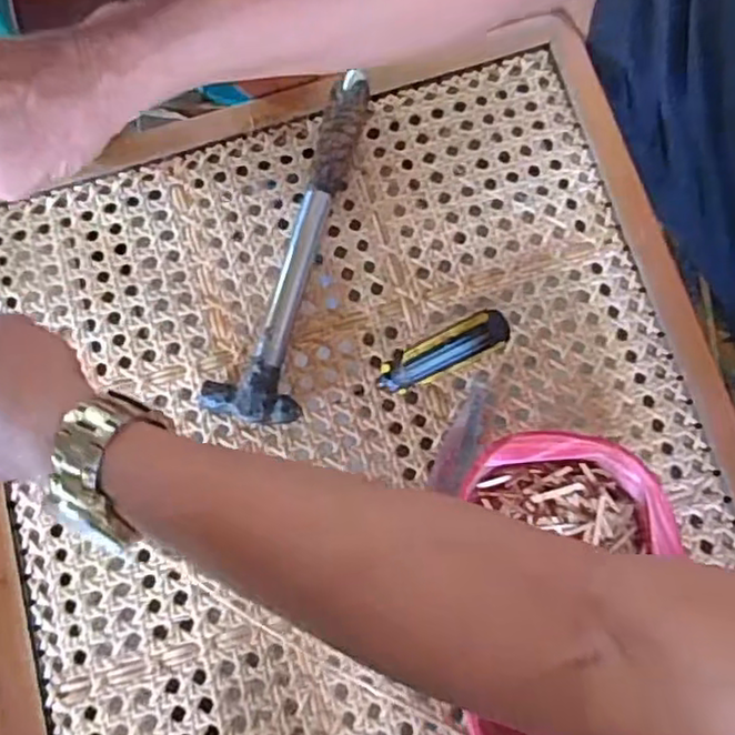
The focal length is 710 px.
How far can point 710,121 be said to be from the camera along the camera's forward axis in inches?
20.40

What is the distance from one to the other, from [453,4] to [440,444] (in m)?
0.24

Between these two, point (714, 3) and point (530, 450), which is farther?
point (714, 3)

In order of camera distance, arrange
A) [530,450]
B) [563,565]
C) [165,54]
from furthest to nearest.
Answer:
1. [530,450]
2. [165,54]
3. [563,565]

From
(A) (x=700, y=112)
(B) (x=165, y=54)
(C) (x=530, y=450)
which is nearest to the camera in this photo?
(B) (x=165, y=54)

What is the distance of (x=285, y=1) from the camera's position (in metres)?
0.33

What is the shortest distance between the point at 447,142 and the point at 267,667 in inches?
13.82

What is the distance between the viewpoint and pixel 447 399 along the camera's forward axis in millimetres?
445

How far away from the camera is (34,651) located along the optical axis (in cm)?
41.5

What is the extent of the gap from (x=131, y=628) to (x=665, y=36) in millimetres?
519

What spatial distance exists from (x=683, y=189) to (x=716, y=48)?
0.10m

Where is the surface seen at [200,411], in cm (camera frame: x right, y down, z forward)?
(-10.4, 2.7, 44.5)

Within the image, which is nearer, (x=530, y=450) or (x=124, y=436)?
(x=124, y=436)

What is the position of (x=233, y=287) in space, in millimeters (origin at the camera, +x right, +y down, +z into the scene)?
(-87, -52, 462)

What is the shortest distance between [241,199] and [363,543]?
0.29 metres

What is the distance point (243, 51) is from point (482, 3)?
0.376 ft

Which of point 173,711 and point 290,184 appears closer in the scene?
point 173,711

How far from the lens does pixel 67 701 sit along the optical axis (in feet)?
1.33

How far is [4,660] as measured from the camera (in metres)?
0.41

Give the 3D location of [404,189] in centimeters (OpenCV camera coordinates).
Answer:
(2.5, -11.9, 47.6)

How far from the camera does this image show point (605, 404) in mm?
442

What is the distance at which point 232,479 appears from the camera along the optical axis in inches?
11.09

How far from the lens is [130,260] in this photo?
469 mm
